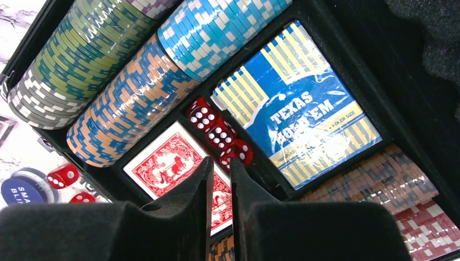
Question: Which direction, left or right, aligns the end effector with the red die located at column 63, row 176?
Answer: Left

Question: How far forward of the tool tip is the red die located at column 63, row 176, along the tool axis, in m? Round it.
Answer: 0.02 m

